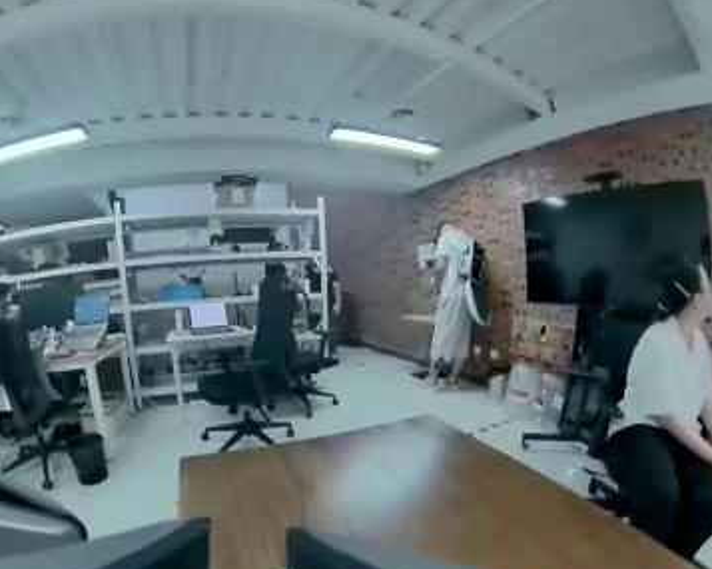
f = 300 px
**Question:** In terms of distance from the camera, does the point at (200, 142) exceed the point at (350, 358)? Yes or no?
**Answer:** no

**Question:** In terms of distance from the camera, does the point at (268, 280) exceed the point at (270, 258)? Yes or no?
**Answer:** no

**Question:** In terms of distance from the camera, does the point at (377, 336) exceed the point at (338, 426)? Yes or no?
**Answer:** yes

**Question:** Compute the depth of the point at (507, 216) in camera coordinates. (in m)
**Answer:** roughly 3.28 metres

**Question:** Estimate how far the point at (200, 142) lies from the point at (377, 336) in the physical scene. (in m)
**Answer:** roughly 3.76 metres

